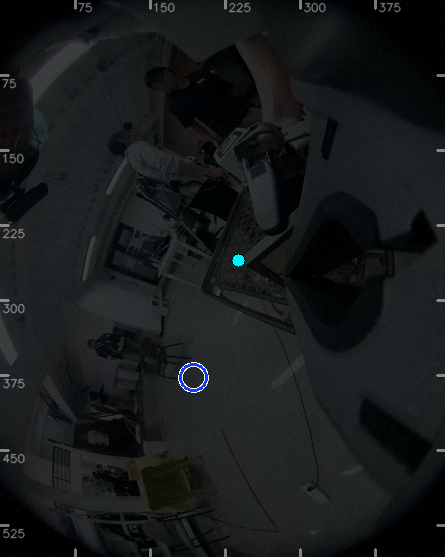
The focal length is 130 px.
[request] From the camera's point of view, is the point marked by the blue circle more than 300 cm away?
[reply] No.
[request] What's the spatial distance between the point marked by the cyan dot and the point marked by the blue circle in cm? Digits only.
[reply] 174.6
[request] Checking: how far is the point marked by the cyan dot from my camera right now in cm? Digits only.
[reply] 47.5
